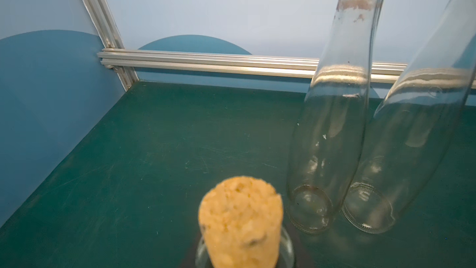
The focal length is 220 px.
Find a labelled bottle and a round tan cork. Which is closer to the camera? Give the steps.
Labelled bottle: pixel (416, 115), depth ≈ 18.8 cm
Round tan cork: pixel (240, 217), depth ≈ 7.5 cm
Depths: 7.5 < 18.8
Answer: round tan cork
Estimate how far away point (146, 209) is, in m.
0.340
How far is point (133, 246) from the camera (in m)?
0.305
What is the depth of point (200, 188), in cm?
36.0
